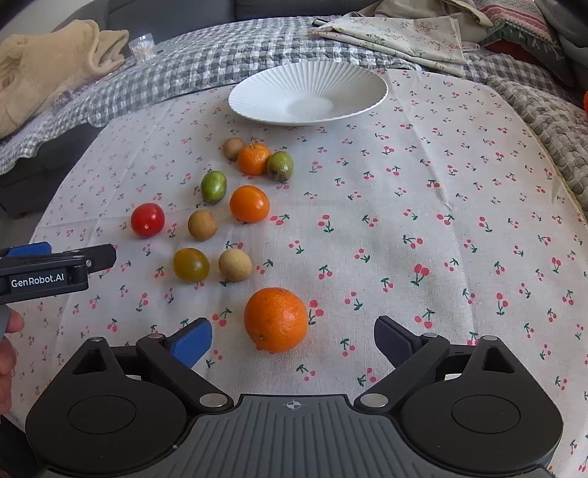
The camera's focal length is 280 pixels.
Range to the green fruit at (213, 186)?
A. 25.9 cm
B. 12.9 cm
A. 25.9 cm
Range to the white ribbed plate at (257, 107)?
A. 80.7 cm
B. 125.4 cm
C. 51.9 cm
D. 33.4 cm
D. 33.4 cm
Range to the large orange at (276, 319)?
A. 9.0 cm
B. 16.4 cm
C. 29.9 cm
B. 16.4 cm
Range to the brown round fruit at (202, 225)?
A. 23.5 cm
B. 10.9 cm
A. 23.5 cm
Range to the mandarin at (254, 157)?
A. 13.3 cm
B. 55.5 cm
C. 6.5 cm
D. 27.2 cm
D. 27.2 cm
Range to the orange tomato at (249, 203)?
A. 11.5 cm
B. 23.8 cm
B. 23.8 cm
